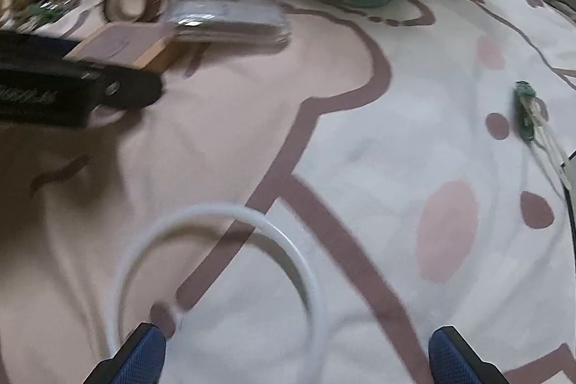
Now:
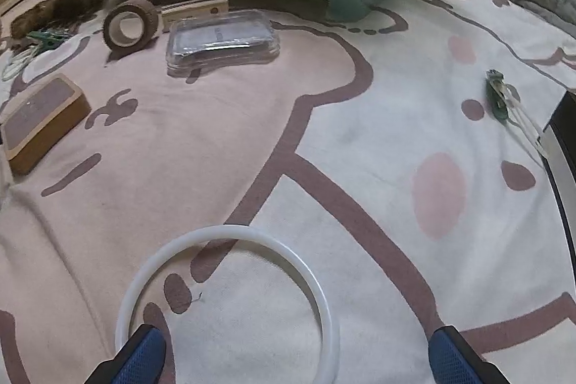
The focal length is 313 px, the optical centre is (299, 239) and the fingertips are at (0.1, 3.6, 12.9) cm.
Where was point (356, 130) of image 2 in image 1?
[365, 145]
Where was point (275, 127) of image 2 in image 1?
[274, 139]
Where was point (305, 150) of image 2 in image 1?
[305, 169]
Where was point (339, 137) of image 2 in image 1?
[345, 154]
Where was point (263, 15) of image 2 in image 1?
out of view
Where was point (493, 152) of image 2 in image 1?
[514, 180]
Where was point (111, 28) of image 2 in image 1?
[111, 3]
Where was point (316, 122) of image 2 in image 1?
[321, 133]
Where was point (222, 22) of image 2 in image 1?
out of view
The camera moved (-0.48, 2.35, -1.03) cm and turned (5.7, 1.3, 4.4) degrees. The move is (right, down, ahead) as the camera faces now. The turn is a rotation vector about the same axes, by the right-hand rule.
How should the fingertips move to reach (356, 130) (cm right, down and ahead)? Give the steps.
In image 1: (365, 145)
Lens distortion: small
With the camera's turn undone = (365, 145) rotated by (-5.7, -1.3, -4.4) degrees = (350, 174)
Shift in y = 174 - 130 = 44 px
Pixels from centre = 174 - 239 = -65 px
Depth = (focal length · move down - pixels from centre · move ahead) / shift = (313 · 2.35 - (-65) · (-1.03)) / 44 = (735.55 - 66.95) / 44 = 668.6 / 44 = 15.2 cm
Right of the camera ≈ 2.9 cm
Down from the camera ≈ -5.6 cm
Offset = (right, down, depth) - fingertips = (2.9, -5.6, 15.2) - (0.1, 3.6, 12.9) = (2.8, -9.2, 2.3) cm
Is that point where the fingertips would close? no
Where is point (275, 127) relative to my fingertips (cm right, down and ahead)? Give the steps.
In image 1: (274, 139)
Lens distortion: small
With the camera's turn undone = (274, 139) rotated by (-5.7, -1.3, -4.4) degrees = (261, 175)
Shift in y = 175 - 127 = 48 px
Pixels from centre = 175 - 239 = -64 px
Depth = (focal length · move down - pixels from centre · move ahead) / shift = (313 · 2.35 - (-64) · (-1.03)) / 48 = (735.55 - 65.92) / 48 = 669.63 / 48 = 14.0 cm
Right of the camera ≈ -1.1 cm
Down from the camera ≈ -5.2 cm
Offset = (right, down, depth) - fingertips = (-1.1, -5.2, 14.0) - (0.1, 3.6, 12.9) = (-1.2, -8.8, 1.1) cm
Is that point where the fingertips would close? no
